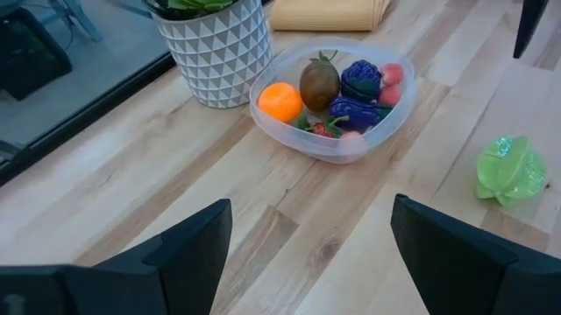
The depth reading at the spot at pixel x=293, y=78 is 15.5 inches.
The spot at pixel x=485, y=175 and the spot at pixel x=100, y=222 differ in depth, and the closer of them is the spot at pixel x=485, y=175.
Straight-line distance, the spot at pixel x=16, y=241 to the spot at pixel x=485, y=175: 19.3 inches.
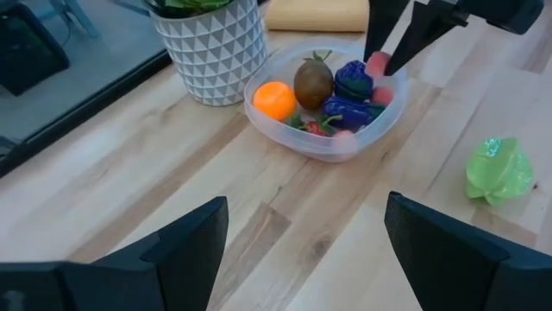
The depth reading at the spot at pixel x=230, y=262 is 10.3 inches.
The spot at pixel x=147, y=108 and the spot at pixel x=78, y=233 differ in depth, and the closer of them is the spot at pixel x=78, y=233.
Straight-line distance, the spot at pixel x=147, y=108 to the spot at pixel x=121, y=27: 113.4 inches.
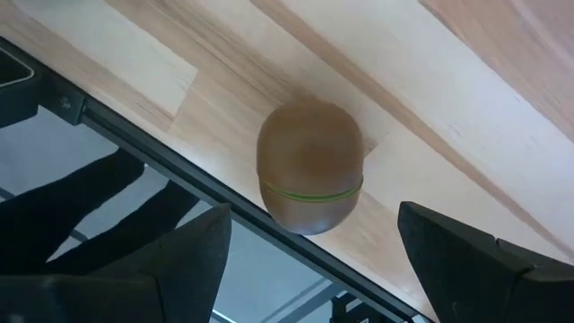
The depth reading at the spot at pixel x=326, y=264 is 8.1 inches.
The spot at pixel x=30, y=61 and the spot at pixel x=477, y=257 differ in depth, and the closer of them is the spot at pixel x=477, y=257.
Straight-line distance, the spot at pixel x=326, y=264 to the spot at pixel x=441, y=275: 5.2 inches.
